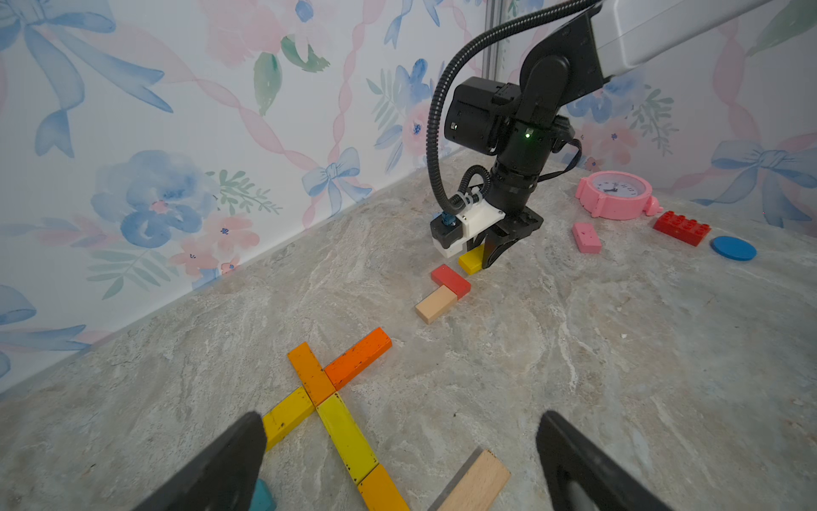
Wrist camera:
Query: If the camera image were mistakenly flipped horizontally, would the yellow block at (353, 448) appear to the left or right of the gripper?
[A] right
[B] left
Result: [A]
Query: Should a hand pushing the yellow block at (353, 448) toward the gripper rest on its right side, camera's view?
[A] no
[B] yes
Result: [A]
